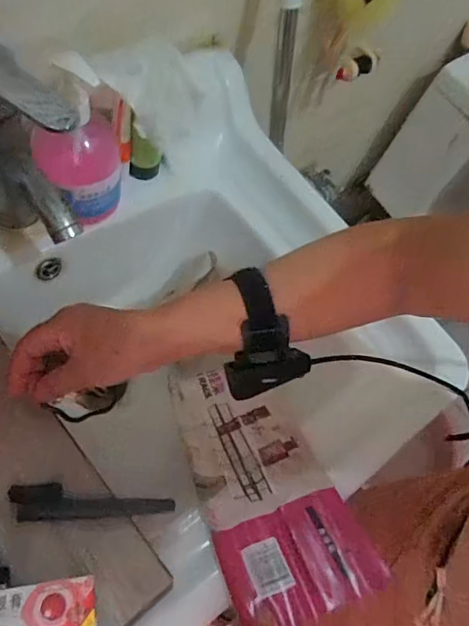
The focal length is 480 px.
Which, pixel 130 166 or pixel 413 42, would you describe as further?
pixel 413 42

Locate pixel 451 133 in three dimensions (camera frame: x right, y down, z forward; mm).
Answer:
(420, -346, 956)

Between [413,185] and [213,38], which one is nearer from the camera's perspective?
[213,38]

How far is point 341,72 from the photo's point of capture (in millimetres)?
715

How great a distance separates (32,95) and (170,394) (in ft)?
1.01

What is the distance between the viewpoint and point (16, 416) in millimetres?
382

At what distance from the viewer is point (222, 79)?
22.40 inches

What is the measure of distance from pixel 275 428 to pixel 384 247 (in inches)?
7.99

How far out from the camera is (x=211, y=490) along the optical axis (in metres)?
0.41

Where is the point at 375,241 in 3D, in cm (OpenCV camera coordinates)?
(10.3, -5.1, 35.5)

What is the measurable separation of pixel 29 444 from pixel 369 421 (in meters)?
0.31

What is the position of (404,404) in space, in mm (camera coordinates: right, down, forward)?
(170, 92, 484)

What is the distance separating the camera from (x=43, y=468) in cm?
36.8

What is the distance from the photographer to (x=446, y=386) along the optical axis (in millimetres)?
482

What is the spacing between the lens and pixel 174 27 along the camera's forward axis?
0.53 metres

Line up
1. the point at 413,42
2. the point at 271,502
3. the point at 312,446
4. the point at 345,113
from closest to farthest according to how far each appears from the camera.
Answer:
the point at 271,502, the point at 312,446, the point at 413,42, the point at 345,113

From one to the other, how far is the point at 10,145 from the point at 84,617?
0.36 metres

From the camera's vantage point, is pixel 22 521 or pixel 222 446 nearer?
pixel 22 521

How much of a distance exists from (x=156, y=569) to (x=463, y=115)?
36.34 inches

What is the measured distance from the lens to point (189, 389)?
1.690ft

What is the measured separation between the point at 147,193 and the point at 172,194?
1.11 inches

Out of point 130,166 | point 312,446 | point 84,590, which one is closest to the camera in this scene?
point 84,590

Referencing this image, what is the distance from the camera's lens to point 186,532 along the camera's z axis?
0.39 metres
